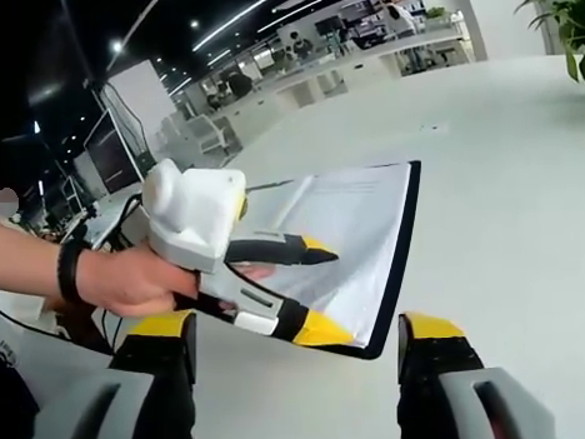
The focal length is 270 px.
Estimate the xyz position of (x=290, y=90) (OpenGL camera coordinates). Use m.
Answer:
(-0.020, 1.480, -2.790)

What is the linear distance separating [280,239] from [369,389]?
0.170 metres

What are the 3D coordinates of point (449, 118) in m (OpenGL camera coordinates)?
(0.335, 0.210, -0.460)

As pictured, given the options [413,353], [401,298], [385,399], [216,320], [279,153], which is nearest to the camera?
[413,353]

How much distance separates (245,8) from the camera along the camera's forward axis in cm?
380.5

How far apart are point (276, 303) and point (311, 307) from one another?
6.6 centimetres

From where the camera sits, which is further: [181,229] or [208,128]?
[208,128]

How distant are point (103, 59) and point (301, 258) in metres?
4.852

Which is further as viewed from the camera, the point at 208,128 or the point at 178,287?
the point at 208,128

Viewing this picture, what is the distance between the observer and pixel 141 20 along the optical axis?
2.447 meters

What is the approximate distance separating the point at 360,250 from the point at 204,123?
11.060ft

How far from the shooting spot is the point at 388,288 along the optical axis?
0.246 m

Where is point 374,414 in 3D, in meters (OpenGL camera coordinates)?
(0.063, -0.152, -0.157)

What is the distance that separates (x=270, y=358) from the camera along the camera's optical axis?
0.244 meters

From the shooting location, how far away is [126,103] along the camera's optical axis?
355.2cm

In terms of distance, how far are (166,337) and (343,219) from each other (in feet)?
1.006

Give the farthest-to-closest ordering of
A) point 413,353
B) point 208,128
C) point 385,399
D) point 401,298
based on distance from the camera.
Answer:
point 208,128 > point 401,298 > point 385,399 > point 413,353

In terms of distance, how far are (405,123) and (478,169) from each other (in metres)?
0.272

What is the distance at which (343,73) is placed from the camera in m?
2.159

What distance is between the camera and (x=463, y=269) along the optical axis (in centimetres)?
21.7

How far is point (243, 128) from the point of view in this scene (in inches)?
115.66

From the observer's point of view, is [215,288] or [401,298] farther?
[401,298]

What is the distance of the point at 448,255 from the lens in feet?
0.784
